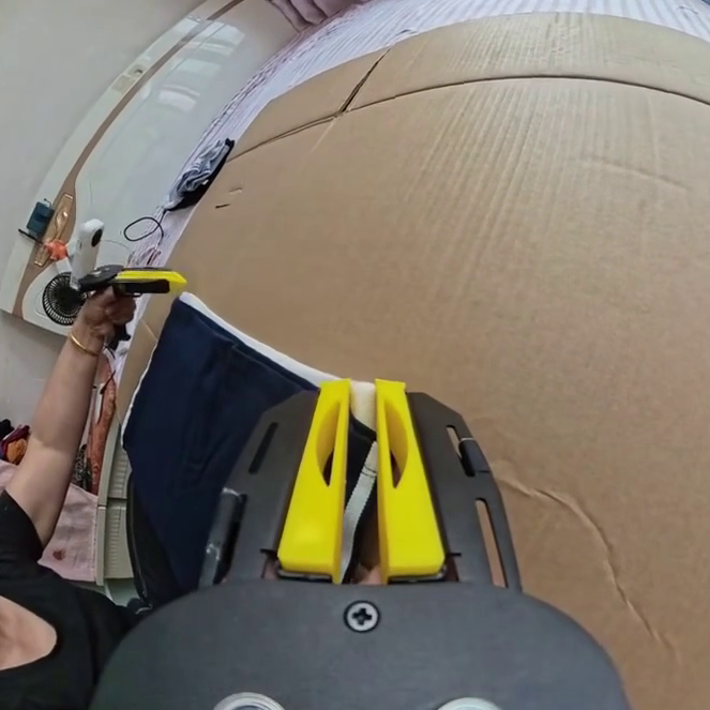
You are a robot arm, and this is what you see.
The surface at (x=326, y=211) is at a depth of 16.8 inches.
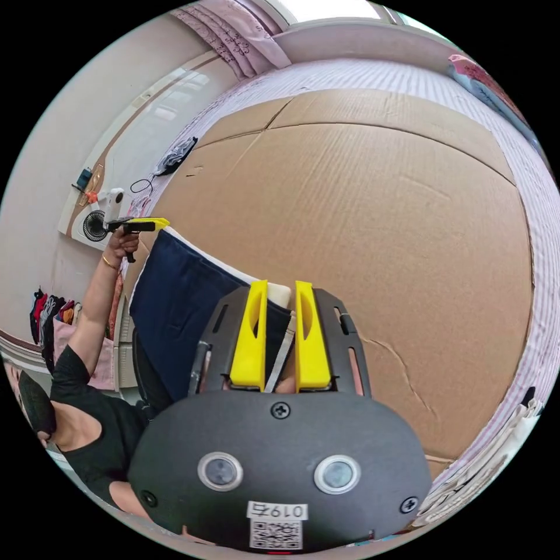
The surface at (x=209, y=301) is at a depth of 12.9 inches.
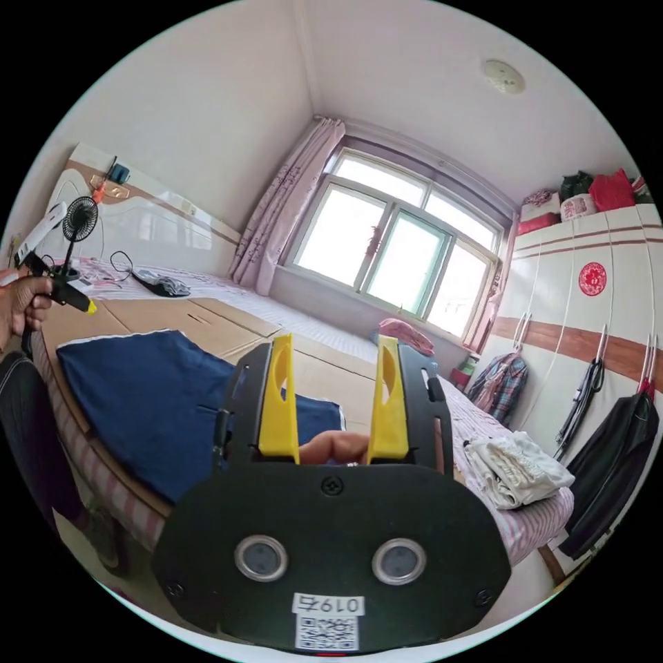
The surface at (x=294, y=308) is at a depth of 122.7 inches.
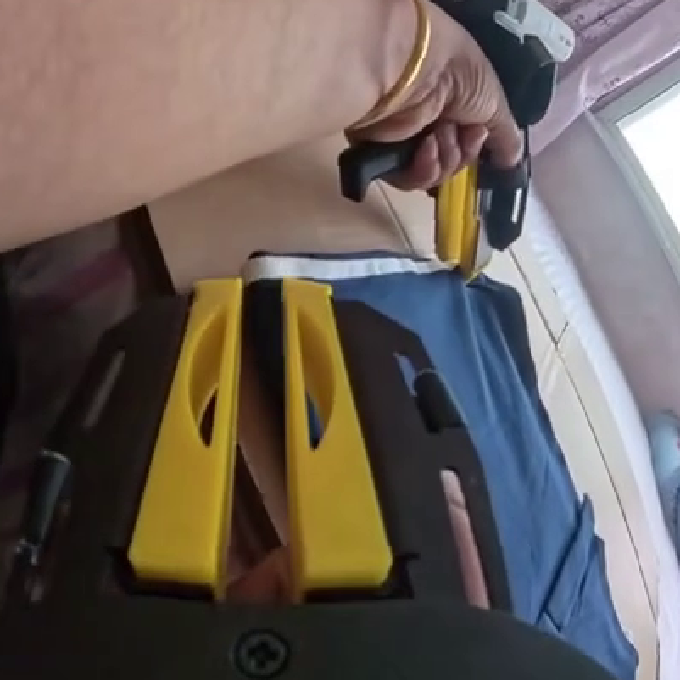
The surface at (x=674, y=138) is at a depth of 104.5 inches.
